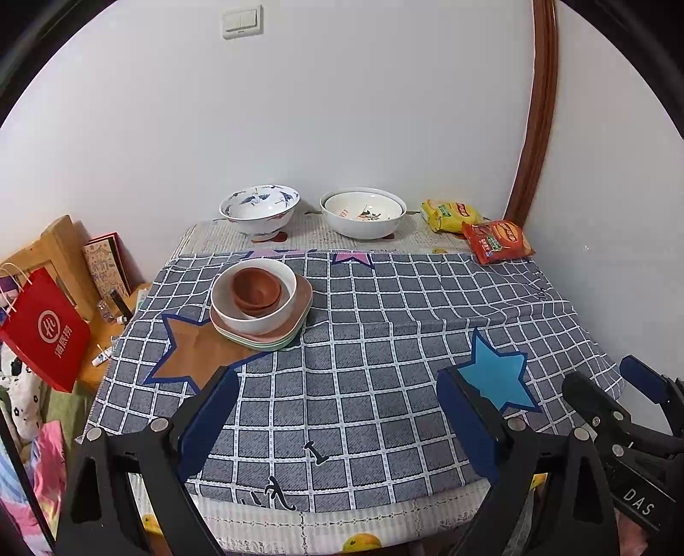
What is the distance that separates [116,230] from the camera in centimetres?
58.4

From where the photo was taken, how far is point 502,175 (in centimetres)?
63.8

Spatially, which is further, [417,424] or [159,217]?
[159,217]

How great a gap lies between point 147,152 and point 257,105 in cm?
31.6

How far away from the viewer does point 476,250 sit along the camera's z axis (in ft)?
1.699

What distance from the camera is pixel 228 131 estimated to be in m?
0.496

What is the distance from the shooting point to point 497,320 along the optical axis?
0.385m

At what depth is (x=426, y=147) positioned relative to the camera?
0.581 m

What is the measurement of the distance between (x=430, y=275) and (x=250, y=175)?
48.5cm

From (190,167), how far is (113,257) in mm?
378

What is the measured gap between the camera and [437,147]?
0.581 metres

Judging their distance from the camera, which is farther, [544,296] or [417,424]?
[544,296]

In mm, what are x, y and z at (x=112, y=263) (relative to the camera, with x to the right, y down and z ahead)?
(-698, -106, 589)

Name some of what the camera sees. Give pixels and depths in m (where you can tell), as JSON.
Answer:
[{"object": "blue-patterned bowl", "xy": [259, 208], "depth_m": 0.605}, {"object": "red paper bag", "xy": [44, 331]}, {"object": "large white bowl", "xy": [364, 211], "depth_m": 0.638}]

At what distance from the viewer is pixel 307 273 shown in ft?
1.563

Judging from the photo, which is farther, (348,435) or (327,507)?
(348,435)

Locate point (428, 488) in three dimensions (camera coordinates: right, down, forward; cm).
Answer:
(10.0, 21.2, 22.3)

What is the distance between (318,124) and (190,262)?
0.428 meters
